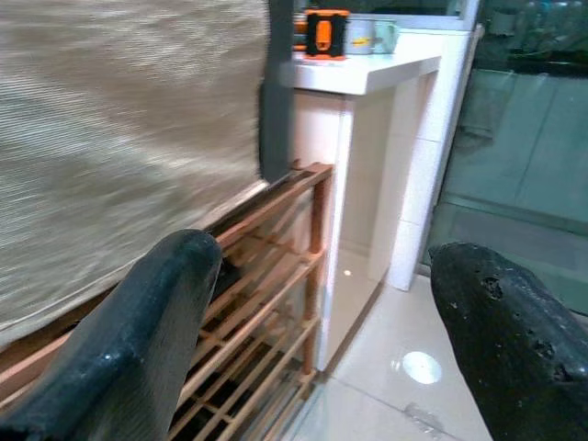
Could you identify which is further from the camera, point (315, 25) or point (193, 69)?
point (315, 25)

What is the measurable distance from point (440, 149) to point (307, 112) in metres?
0.53

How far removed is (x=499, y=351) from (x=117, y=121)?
297 mm

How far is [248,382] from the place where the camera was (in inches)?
26.14

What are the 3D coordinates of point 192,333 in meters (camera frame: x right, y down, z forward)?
(-0.023, 0.027, 0.085)

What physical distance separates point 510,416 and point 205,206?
1.178 ft

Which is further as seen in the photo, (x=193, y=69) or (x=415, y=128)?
(x=415, y=128)

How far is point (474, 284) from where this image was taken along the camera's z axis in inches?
3.08

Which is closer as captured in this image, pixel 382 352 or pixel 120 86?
pixel 120 86

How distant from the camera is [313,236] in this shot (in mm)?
727

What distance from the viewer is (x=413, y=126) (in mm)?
968

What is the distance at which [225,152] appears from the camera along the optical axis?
1.349ft

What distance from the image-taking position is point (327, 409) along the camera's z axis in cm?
89.0

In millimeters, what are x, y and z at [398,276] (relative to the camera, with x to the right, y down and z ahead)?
(340, 199, 1208)

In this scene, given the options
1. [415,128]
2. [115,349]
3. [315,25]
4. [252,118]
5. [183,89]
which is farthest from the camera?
[415,128]

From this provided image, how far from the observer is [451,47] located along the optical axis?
0.93 meters

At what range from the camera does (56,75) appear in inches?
9.67

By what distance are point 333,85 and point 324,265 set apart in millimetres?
353

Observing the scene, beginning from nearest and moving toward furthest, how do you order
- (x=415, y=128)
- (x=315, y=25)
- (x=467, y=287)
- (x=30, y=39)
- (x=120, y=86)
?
(x=467, y=287), (x=30, y=39), (x=120, y=86), (x=315, y=25), (x=415, y=128)

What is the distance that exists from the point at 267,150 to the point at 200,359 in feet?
0.99

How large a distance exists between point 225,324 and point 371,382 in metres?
0.56

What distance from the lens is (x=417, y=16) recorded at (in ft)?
3.07

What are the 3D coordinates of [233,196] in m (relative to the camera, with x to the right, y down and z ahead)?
(-0.071, -0.022, 0.441)
